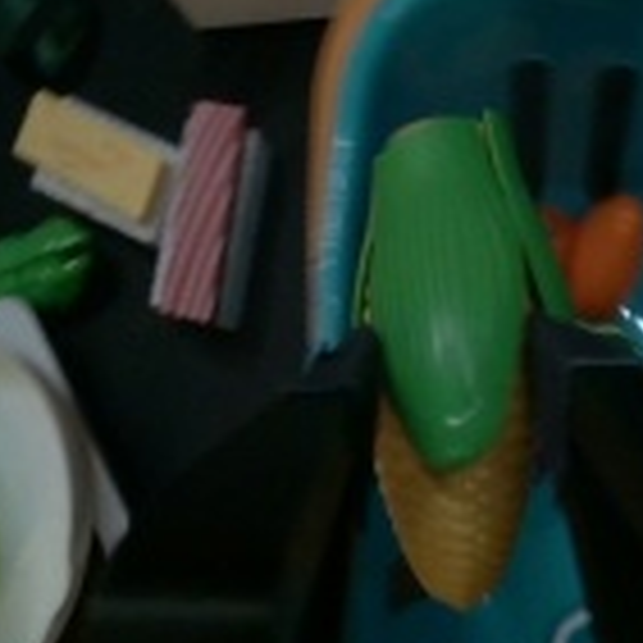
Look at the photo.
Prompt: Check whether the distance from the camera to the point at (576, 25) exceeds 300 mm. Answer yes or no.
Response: No

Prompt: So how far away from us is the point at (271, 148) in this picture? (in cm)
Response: Around 35.8 cm.

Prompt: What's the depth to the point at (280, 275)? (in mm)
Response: Somewhere near 349 mm.

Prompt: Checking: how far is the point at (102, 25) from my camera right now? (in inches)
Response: I'd estimate 15.6 in.

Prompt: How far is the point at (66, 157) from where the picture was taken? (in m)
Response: 0.352 m, roughly.

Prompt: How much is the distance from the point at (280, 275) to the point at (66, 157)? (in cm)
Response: Looks like 10.9 cm.

